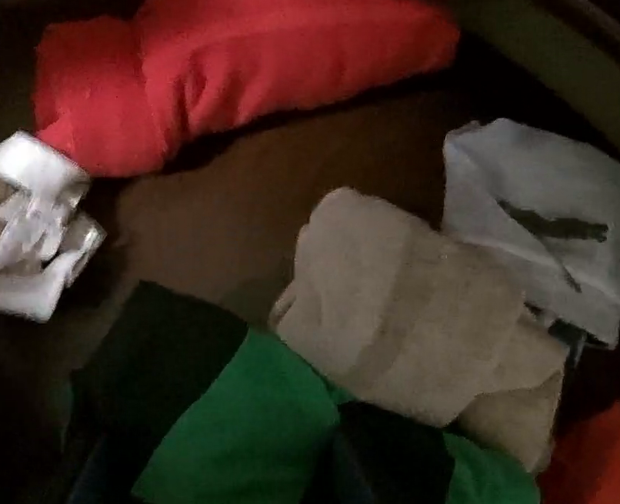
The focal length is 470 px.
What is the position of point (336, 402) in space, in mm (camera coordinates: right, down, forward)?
(7, 35, 109)

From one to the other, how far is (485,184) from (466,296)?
4.7 centimetres

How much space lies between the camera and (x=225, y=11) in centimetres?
12.1

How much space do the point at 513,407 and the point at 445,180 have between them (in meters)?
0.077

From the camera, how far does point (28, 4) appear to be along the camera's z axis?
0.170 meters

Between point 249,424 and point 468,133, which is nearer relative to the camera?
point 249,424

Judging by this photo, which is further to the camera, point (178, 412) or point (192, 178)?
point (192, 178)

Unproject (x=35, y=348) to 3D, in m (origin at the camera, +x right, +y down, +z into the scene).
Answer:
(-0.090, 0.031, 0.134)

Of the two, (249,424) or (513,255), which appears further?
(513,255)

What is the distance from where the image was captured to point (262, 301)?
5.62 inches

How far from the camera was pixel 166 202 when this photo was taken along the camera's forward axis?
148 mm

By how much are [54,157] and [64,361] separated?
6.6cm

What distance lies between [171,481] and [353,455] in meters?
0.041

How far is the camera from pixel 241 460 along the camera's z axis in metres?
0.096

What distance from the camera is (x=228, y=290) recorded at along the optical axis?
14.3 cm

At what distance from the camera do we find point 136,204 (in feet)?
0.485

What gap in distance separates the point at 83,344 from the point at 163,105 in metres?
0.079

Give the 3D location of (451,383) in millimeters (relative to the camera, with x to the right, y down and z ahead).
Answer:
(35, 30, 106)

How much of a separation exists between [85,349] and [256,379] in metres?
0.068

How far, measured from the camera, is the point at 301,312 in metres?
0.115

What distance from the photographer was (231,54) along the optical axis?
12.7 cm
